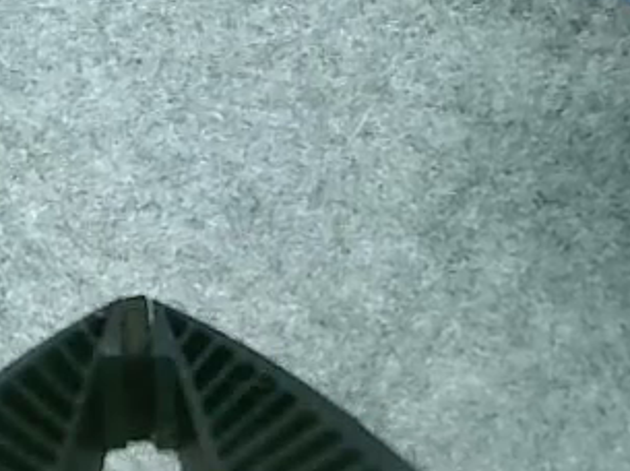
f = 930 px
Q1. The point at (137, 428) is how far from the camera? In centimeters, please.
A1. 12 cm

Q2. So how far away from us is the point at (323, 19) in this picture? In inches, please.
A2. 9 in

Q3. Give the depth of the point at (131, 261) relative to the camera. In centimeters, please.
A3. 25 cm

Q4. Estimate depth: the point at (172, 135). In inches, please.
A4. 10 in

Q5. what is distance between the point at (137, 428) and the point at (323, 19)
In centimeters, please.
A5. 15 cm

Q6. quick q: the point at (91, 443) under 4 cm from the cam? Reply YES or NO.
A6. NO

